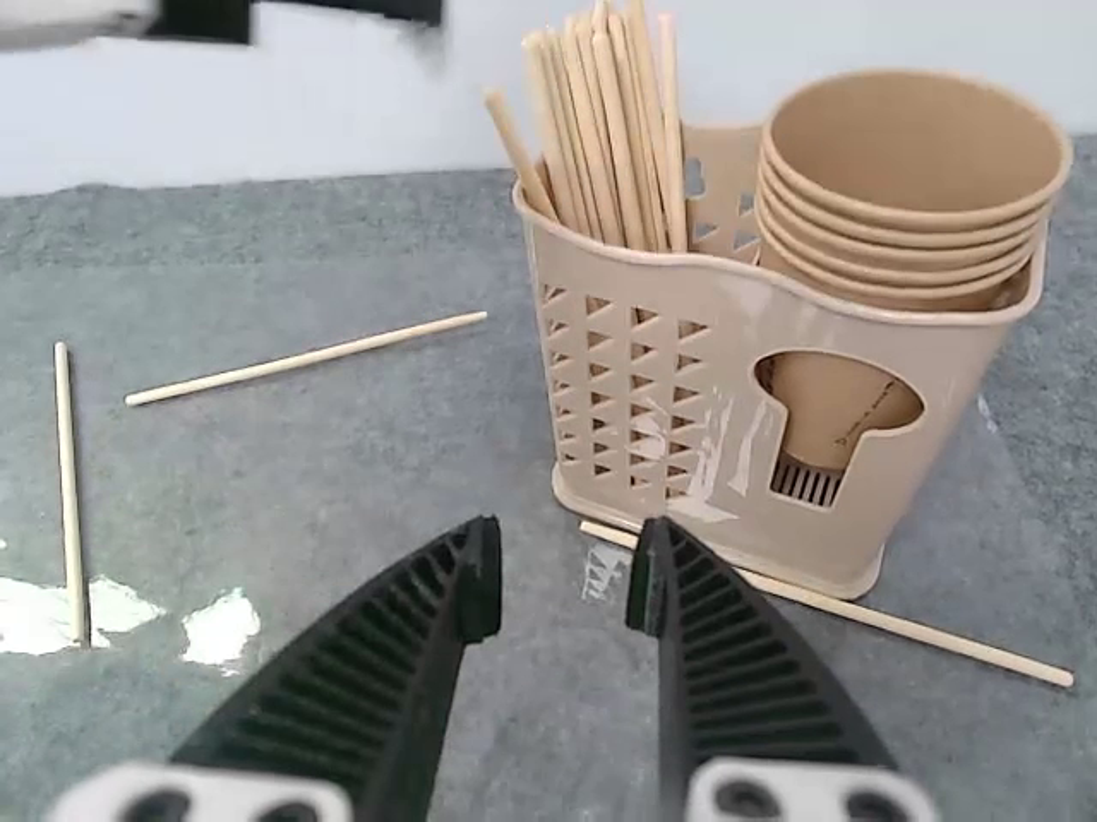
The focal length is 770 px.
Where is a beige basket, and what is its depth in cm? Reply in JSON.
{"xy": [669, 427], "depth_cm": 27.4}
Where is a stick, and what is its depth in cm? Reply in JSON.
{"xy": [389, 338], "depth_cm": 41.7}
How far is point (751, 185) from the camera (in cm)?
26.8
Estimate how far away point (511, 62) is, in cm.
46.5
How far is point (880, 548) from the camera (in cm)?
29.4
